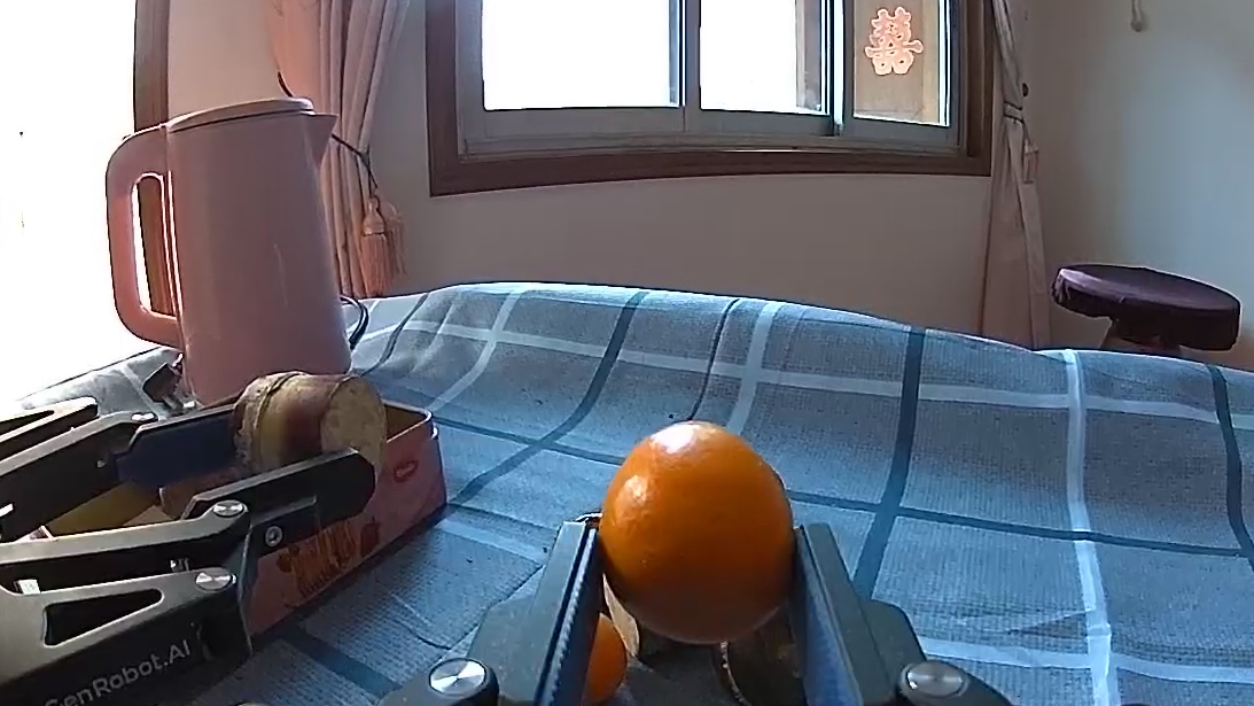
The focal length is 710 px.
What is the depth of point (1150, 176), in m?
2.016
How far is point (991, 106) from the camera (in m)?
2.169
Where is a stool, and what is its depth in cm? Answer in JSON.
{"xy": [1161, 313], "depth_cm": 162.3}
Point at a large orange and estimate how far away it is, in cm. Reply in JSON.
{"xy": [695, 532], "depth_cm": 10.8}
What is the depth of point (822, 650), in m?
0.088
